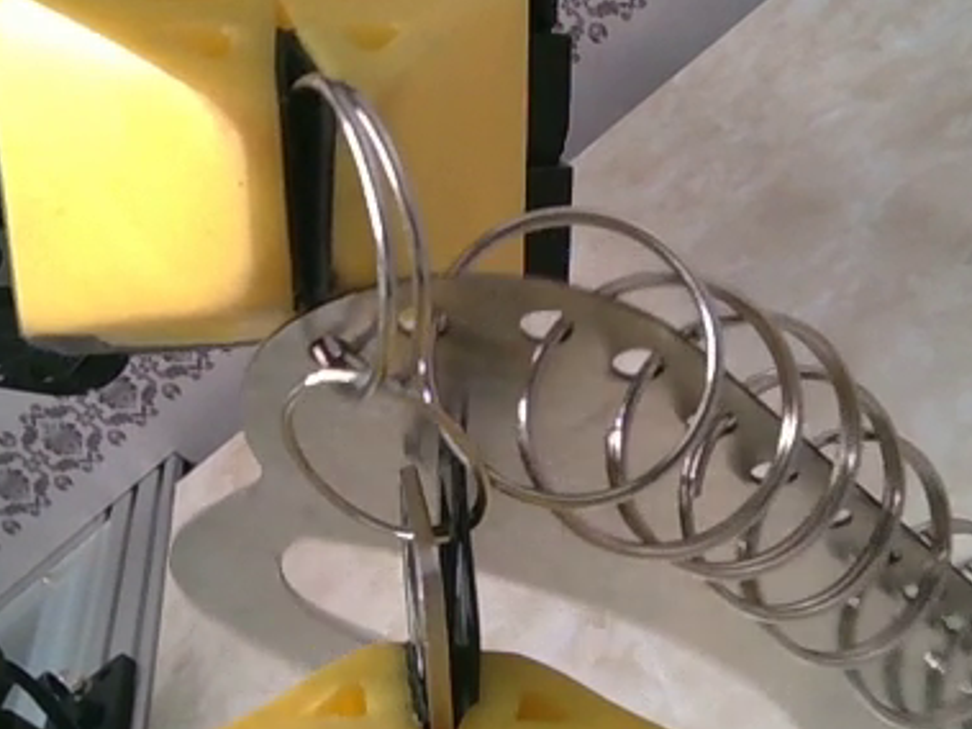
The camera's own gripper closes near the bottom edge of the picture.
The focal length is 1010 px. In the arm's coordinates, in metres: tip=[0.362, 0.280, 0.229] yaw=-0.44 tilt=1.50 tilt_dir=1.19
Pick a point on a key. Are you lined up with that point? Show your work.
Key: pixel (434, 607)
Where the gripper would land if it went straight down: below the image
Error right in the image ~ 0.010 m
Error up in the image ~ -0.005 m (as if seen from straight overhead; perspective puts the point's pixel above the landing spot)
Image right, in the arm's axes = (cos(yaw), sin(yaw)) = (cos(-0.44), sin(-0.44)) = (0.905, -0.426)
Image up, in the arm's axes = (-sin(yaw), cos(yaw)) = (0.426, 0.905)
Move = error right * image right + error up * image up = 0.010 * (0.905, -0.426) + (-0.005) * (0.426, 0.905) = (0.007, -0.009) m
Target = tip + move = (0.362, 0.280) + (0.007, -0.009) = (0.369, 0.271) m
Length of the move = sqrt(0.007**2 + (-0.009)**2) = 0.011 m
Lined up (within 0.02 m)? 0.011 < 0.02, so yes
